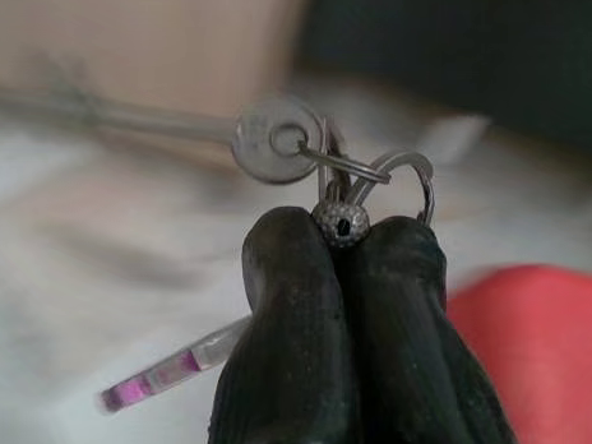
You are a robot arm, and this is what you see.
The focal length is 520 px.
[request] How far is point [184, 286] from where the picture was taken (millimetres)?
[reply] 811 millimetres.
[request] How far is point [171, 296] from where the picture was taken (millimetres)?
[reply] 801 millimetres.
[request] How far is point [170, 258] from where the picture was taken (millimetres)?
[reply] 828 millimetres.
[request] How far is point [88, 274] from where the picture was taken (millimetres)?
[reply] 793 millimetres.
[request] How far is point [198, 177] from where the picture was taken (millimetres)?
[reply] 917 millimetres.
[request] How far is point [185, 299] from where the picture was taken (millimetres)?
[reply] 802 millimetres.
